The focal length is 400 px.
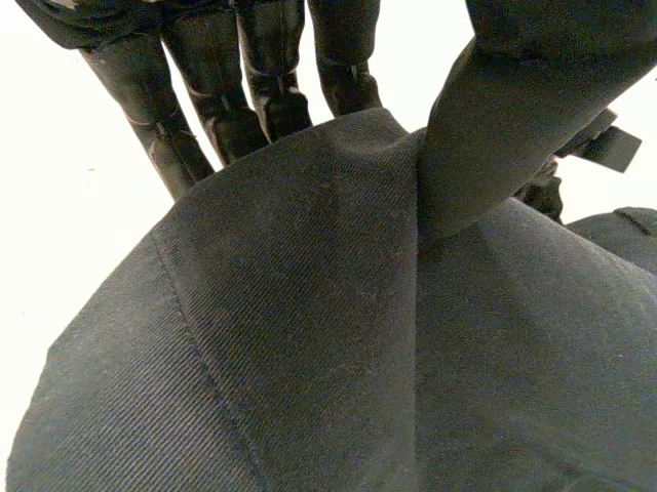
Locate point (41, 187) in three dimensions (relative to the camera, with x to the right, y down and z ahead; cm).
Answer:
(-43.7, -9.5, 60.6)

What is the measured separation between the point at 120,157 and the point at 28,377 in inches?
14.27

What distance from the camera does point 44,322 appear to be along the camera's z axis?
584 mm

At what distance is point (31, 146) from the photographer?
60.7 centimetres

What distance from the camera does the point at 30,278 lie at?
0.582 metres

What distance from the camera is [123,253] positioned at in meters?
0.656

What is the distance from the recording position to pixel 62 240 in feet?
2.004

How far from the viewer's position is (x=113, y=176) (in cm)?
66.4

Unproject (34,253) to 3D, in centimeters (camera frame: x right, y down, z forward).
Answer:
(-43.5, 0.6, 58.9)

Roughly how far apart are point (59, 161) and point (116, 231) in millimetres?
135

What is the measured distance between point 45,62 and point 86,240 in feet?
0.957

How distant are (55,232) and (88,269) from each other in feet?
0.236

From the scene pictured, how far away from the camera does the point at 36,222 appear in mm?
596

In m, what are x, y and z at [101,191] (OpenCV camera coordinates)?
(-0.371, -0.095, 0.651)

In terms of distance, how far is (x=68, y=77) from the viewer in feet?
2.125

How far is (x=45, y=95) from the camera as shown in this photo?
626 mm
